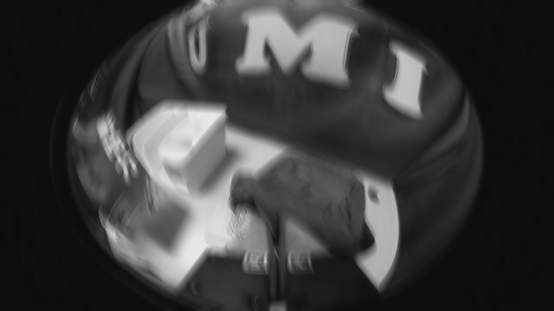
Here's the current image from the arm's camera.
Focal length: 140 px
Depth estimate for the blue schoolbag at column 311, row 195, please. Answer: Around 0.323 metres
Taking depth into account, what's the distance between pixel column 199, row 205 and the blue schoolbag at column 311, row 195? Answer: Around 0.273 metres
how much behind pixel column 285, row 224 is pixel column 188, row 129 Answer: Around 0.191 metres
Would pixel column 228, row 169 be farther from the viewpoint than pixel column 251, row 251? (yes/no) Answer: Yes
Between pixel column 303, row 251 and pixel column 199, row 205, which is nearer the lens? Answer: Pixel column 303, row 251
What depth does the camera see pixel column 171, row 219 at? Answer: Around 0.218 metres
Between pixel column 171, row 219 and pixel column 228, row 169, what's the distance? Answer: Around 0.238 metres
